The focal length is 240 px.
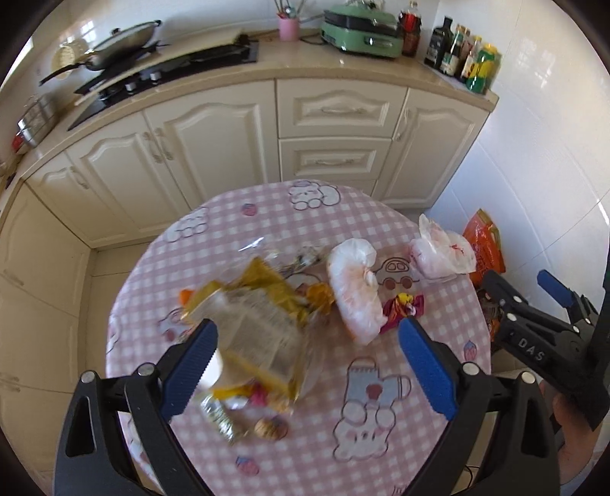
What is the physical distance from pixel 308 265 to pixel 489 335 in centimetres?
30.6

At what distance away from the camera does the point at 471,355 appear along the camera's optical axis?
0.253 m

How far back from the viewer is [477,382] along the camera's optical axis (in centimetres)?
6.1

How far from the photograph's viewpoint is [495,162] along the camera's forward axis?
25.97 inches

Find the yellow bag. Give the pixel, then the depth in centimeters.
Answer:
(252,324), 20.2 centimeters

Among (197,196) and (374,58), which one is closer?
(374,58)

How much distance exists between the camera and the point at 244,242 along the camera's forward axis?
0.322m

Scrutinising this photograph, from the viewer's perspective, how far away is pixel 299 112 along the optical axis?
2.027 feet

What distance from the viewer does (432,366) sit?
3.19 inches

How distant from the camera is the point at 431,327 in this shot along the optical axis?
274 mm

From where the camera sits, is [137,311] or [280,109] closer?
[137,311]

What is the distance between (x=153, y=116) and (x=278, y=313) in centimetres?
70.1

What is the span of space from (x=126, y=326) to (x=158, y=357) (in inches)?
2.90

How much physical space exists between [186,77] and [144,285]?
0.598 metres

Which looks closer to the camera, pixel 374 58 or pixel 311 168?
pixel 374 58

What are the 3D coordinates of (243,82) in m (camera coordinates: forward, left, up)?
(0.494, 0.172, 0.466)

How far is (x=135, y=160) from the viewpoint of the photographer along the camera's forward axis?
2.031 ft

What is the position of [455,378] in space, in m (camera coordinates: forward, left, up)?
(0.068, -0.057, -0.048)
